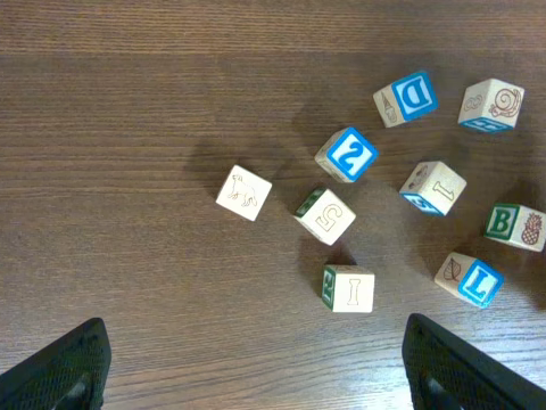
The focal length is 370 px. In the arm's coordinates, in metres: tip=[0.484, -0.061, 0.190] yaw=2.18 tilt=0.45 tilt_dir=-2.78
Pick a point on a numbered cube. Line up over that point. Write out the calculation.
Numbered cube: at (324, 215)
Where the gripper would land: (227, 244)
Gap right in the picture ≈ 0.070 m
Gap up in the picture ≈ 0.025 m
Picture right, in the arm's axes = (cos(yaw), sin(yaw)) = (cos(2.18), sin(2.18)) = (-0.572, 0.820)
Picture up, in the arm's axes = (-sin(yaw), cos(yaw)) = (-0.820, -0.572)
Move = gap right · picture right + gap up · picture up = 0.070 · (-0.572, 0.820) + 0.025 · (-0.820, -0.572) = (-0.061, 0.043) m
Target = tip + move = (0.484, -0.061) + (-0.061, 0.043) = (0.423, -0.018) m
Length of the move = √((-0.061)² + 0.043²) = 0.075 m
Lined up already (within 0.02 m)? 0.075 ≥ 0.02, so no
